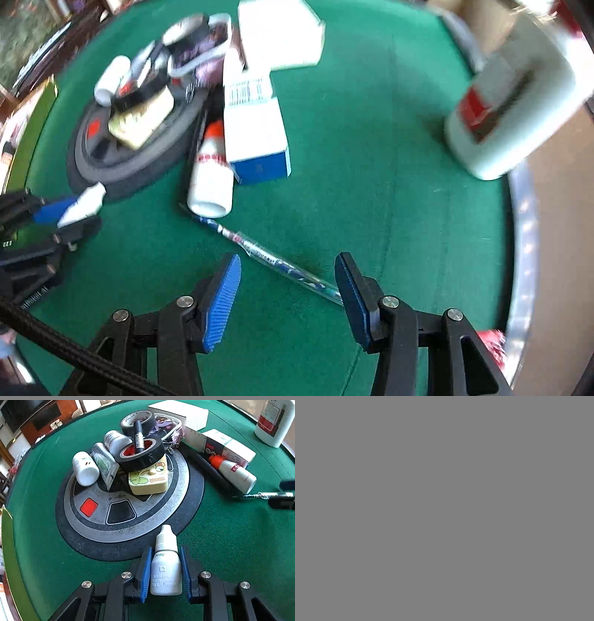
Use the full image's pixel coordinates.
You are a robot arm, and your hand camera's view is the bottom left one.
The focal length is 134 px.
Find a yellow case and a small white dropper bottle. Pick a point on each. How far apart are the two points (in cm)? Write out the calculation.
Yellow case: pixel (149, 478), depth ≈ 14.8 cm
Small white dropper bottle: pixel (166, 571), depth ≈ 10.0 cm
Offset in the image plane ≈ 8.9 cm
Depth offset = 14.8 − 10.0 = 4.8 cm
Straight-line distance = √(offset in the image plane² + depth offset²) = √(8.9² + 4.8²) = 10.1 cm
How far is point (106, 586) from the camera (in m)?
0.074
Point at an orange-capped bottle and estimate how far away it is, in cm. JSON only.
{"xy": [235, 474], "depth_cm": 13.7}
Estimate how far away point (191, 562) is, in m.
0.097
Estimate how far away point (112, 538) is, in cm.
14.6
